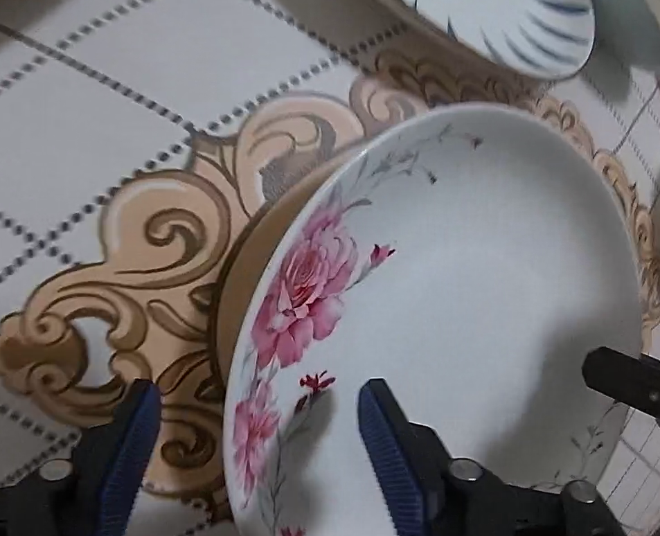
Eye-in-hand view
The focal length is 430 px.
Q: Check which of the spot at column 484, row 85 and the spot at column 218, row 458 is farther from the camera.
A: The spot at column 484, row 85 is further away.
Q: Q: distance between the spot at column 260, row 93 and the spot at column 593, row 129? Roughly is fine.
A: That's roughly 19 cm.
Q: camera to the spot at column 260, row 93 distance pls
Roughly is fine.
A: The camera is 13 cm from the spot at column 260, row 93.
